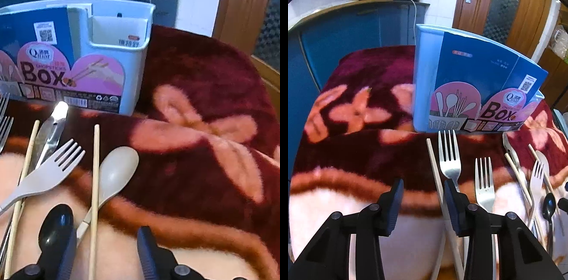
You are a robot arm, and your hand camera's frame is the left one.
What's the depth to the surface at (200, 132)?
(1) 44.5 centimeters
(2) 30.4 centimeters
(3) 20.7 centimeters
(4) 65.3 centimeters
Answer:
(3)
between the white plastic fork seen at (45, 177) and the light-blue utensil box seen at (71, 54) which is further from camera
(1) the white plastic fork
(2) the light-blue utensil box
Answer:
(2)
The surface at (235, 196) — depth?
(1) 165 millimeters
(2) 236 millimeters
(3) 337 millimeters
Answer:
(1)
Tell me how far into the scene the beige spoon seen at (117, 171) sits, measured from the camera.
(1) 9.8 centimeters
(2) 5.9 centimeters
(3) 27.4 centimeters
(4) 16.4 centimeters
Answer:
(4)
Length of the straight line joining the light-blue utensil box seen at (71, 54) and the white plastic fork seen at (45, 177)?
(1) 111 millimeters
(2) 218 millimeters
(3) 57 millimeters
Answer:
(1)
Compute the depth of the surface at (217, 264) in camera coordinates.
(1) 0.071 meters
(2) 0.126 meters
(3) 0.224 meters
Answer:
(2)
